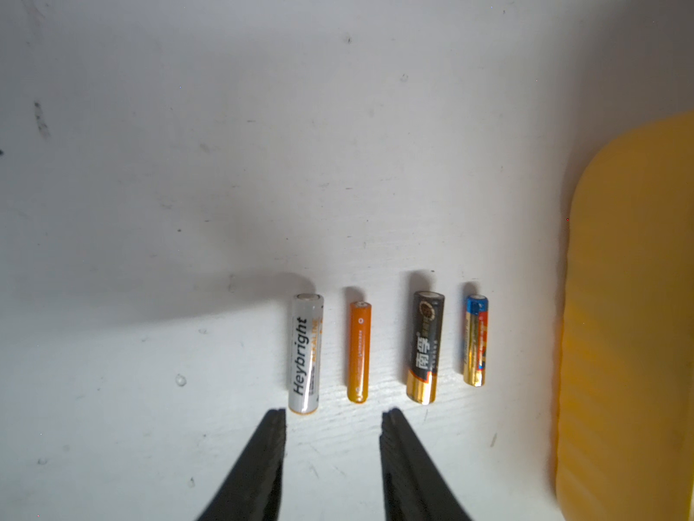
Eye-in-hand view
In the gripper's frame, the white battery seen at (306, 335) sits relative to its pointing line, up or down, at 0.004 meters up.
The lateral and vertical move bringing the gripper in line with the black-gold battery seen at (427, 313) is 0.042 meters right and 0.006 meters up.
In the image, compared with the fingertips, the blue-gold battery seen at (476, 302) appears higher.
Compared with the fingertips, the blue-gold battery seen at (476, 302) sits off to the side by 0.068 meters right.
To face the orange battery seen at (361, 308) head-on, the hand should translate 0.011 meters right and 0.009 meters up.
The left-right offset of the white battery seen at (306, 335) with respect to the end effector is 0.013 meters left.
